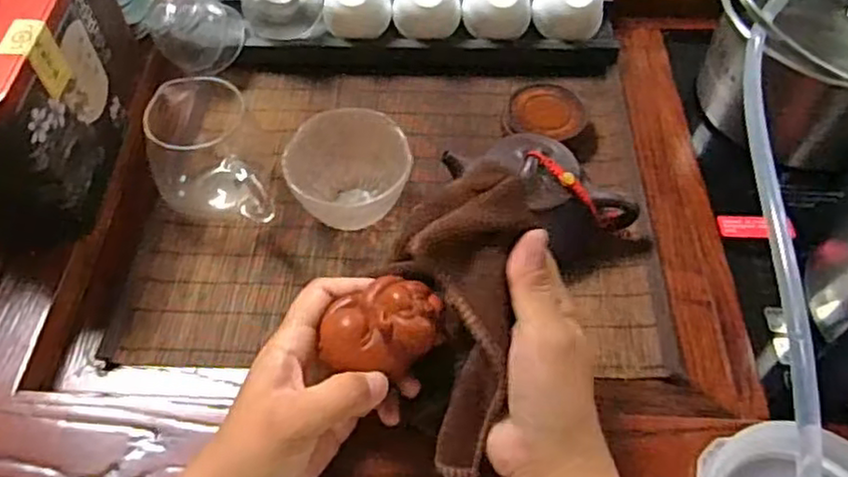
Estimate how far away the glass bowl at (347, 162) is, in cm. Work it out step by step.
Opposite edges: (281, 167), (413, 167)
Physical size ≈ 9.9 cm
Size in the image = 413 − 281 = 132 px
Focal length ≈ 680 px
Depth = focal length × physical size ÷ size in the image = 680 × 9.9 ÷ 132 = 51.0 cm
